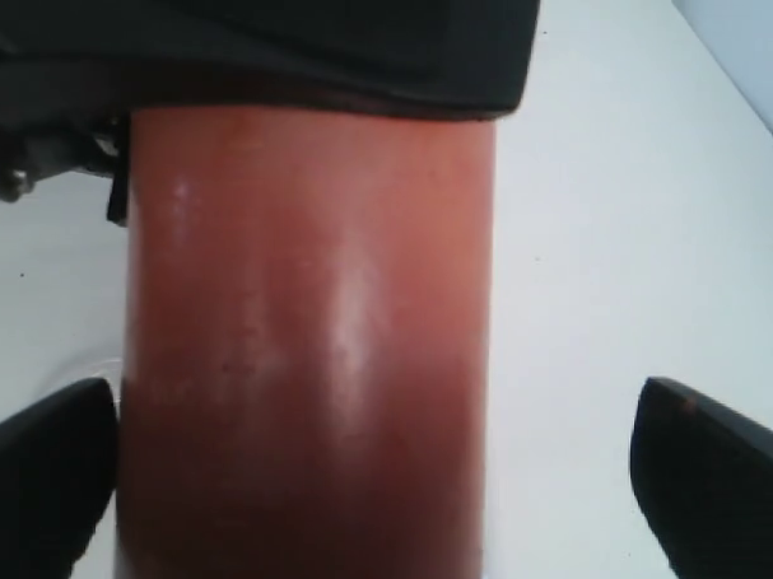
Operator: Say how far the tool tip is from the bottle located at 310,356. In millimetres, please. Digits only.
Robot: 46
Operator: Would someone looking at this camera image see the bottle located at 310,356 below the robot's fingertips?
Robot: no
